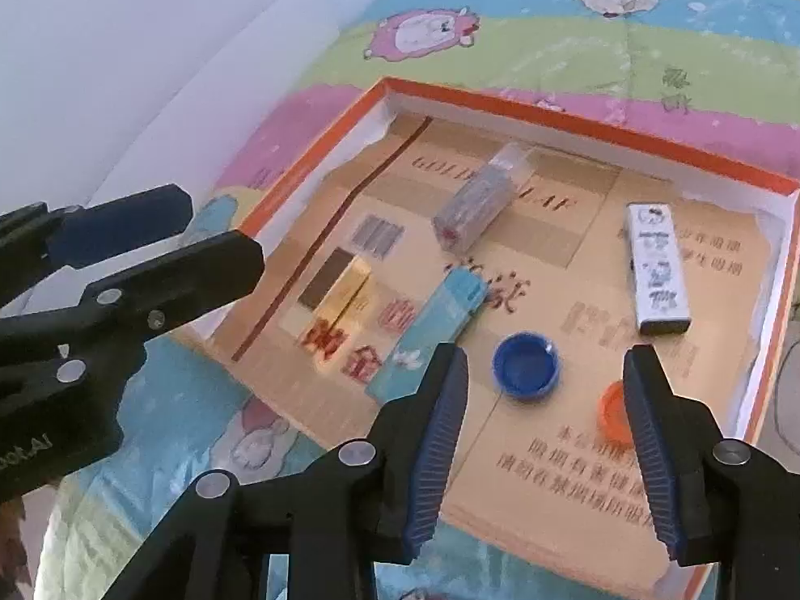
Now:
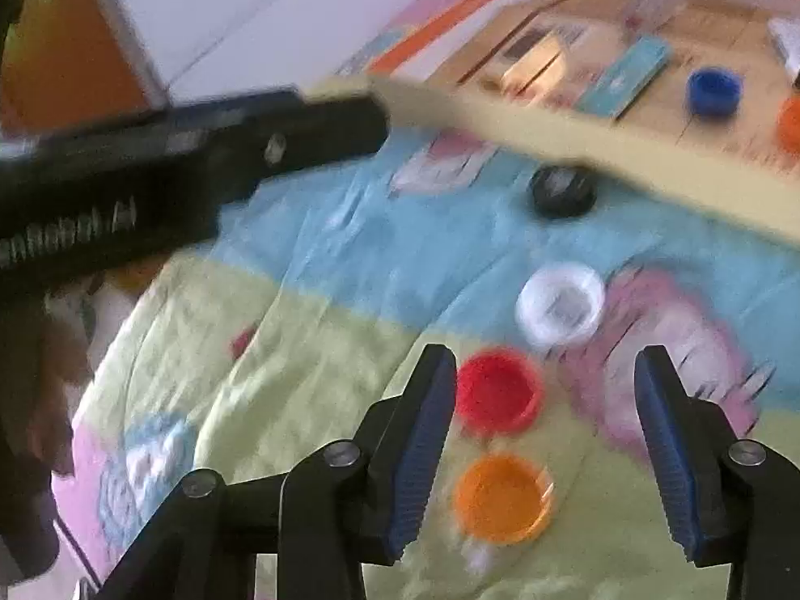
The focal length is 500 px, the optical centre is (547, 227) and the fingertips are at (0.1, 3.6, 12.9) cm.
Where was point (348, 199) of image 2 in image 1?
[181, 469]
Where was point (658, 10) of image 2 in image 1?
[482, 212]
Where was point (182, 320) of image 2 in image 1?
[87, 555]
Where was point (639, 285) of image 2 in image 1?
out of view
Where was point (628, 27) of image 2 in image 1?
[445, 240]
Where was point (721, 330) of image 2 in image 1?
out of view
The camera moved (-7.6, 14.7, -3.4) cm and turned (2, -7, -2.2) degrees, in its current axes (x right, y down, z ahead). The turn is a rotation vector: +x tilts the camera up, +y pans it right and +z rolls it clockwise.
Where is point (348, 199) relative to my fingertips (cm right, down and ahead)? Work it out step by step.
In image 1: (181, 469)
Lens distortion: too large to triangulate
Estimated depth ≈ 25.1 cm
Right of the camera ≈ -10.6 cm
Down from the camera ≈ -1.5 cm
From the fingertips = (right, down, depth) - fingertips = (-10.6, -1.5, 25.1) - (0.1, 3.6, 12.9) = (-10.7, -5.1, 12.2) cm
Between the fingers? no
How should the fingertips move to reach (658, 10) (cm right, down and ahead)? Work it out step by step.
In image 1: (482, 212)
Lens distortion: too large to triangulate
Estimated depth ≈ 30.9 cm
Right of the camera ≈ 7.5 cm
Down from the camera ≈ -14.7 cm
From the fingertips = (right, down, depth) - fingertips = (7.5, -14.7, 30.9) - (0.1, 3.6, 12.9) = (7.4, -18.3, 18.0) cm
Between the fingers? no
